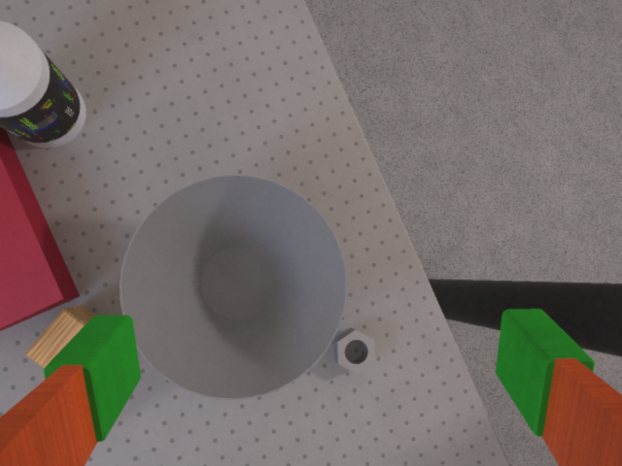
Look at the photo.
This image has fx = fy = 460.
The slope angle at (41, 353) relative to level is 0°.
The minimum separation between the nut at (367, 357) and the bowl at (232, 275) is 4.5cm.
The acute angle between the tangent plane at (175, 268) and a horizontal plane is 55°.
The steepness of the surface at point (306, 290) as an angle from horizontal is 56°.
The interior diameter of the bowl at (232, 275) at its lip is 15.4cm.
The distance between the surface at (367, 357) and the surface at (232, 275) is 13.4cm.
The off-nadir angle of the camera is 10°.
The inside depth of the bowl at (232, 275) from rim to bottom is 7.4cm.
